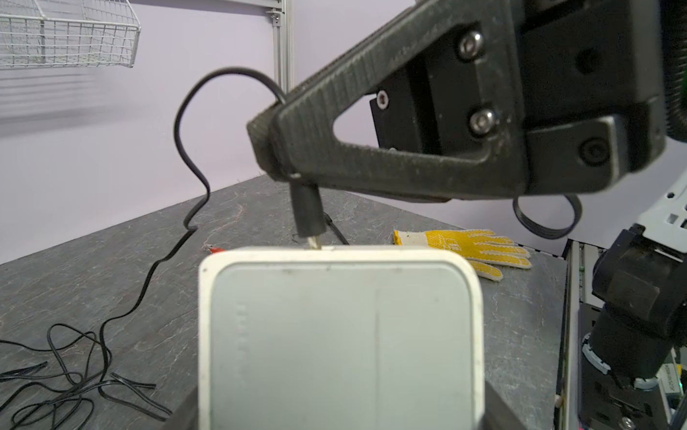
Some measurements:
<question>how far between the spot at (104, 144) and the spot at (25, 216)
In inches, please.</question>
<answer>6.3 inches or so.</answer>
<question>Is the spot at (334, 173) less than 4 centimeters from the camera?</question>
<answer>no</answer>
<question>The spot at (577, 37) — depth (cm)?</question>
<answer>Looks like 9.4 centimeters.</answer>
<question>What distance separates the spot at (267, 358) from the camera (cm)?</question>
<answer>7.4 centimeters from the camera.</answer>
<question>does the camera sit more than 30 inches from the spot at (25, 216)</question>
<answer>no</answer>
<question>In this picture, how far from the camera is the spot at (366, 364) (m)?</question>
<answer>Its depth is about 0.076 meters.</answer>
